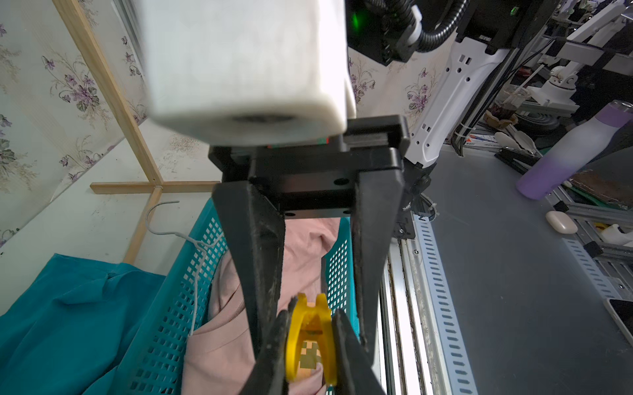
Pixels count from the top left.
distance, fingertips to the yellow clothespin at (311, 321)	6 millimetres
